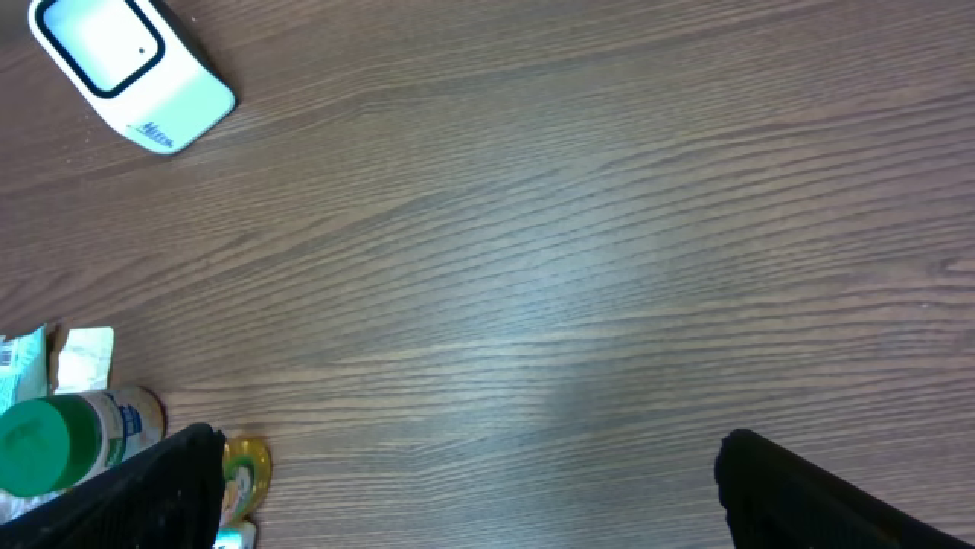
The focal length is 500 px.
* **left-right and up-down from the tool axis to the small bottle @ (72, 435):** left by 28.5 cm and down by 17.1 cm
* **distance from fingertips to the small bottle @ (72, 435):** 38.1 cm
